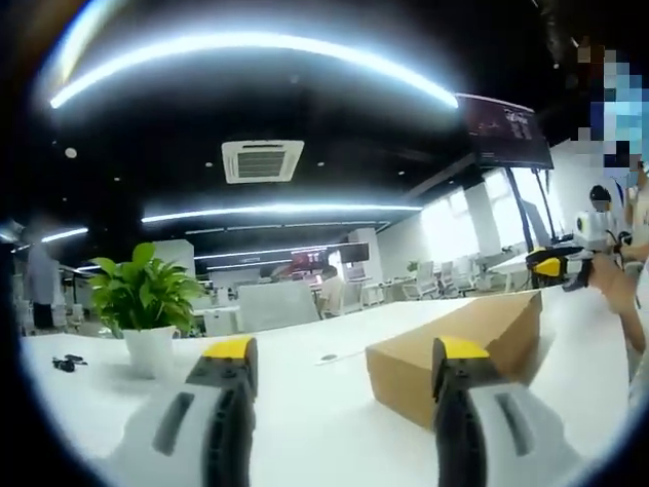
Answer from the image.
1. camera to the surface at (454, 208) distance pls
Approximately 4533 millimeters
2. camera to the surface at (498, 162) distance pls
Approximately 609 millimeters
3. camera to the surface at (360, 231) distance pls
Approximately 5574 millimeters
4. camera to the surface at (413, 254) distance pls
Approximately 5157 millimeters
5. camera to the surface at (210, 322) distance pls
Approximately 2508 millimeters
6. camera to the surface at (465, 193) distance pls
Approximately 4202 millimeters
